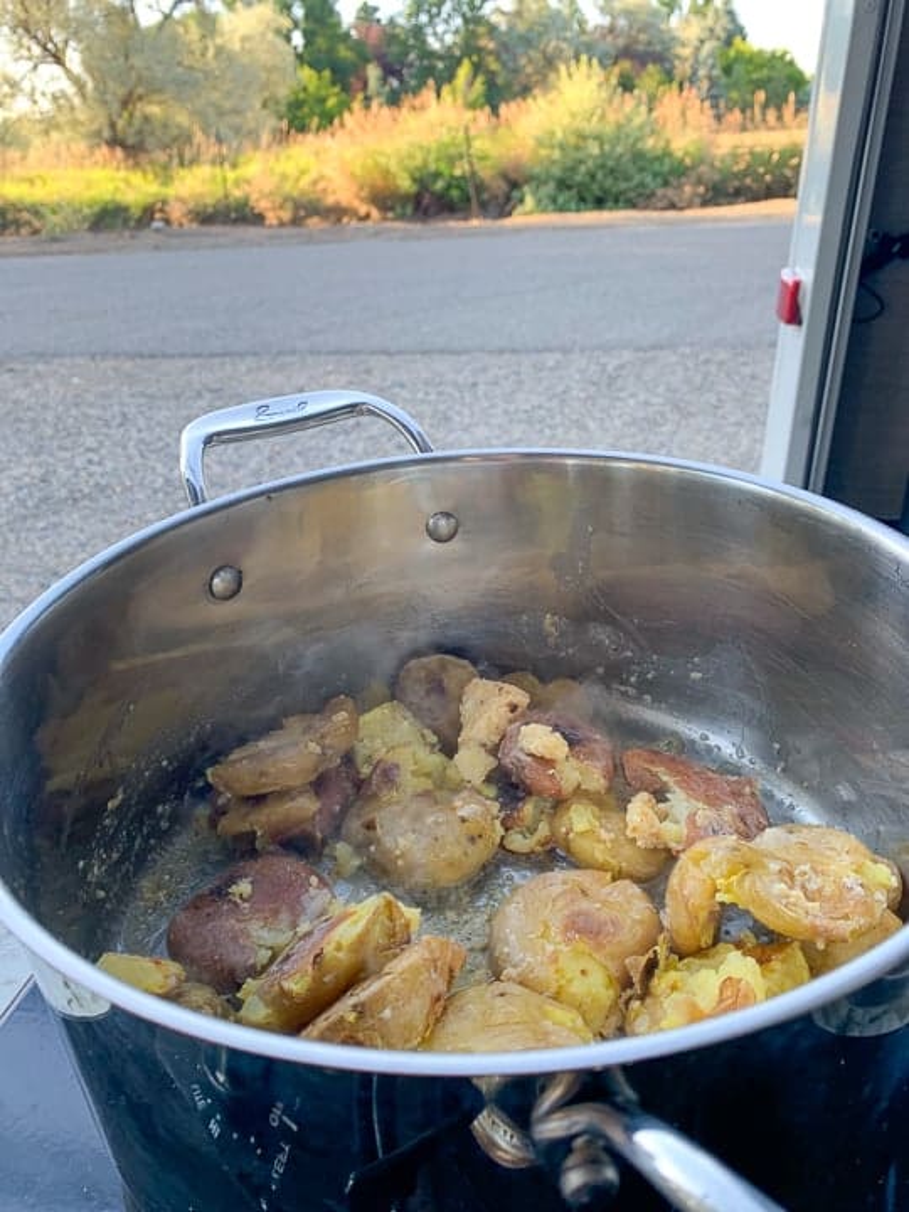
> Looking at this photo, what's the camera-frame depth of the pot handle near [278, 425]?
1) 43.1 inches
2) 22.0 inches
2
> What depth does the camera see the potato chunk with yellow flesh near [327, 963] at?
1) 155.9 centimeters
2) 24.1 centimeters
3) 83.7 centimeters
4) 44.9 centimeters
4
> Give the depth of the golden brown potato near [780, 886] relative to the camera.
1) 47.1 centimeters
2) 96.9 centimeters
1
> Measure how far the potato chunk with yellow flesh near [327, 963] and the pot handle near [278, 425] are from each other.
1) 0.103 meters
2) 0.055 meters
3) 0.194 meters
3
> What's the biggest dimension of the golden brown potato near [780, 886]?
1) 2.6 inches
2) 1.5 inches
1
